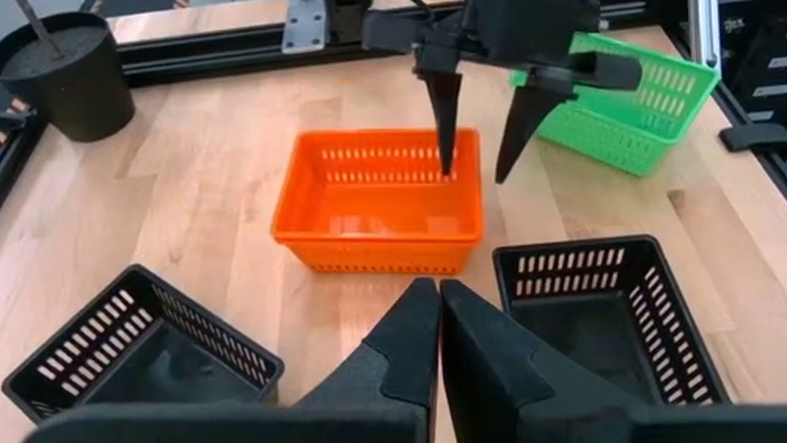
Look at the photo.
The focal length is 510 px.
<question>How far are the tips of the gripper jaws from the green basket at (622, 128), in centimeters? Just the number.</question>
<answer>38</answer>
<question>How far are the tips of the gripper jaws from the black basket at (143, 349), in centimeters? Just the number.</question>
<answer>35</answer>
<question>How far are the tips of the gripper jaws from the orange basket at (374, 216), in centimeters? Just the number.</question>
<answer>34</answer>
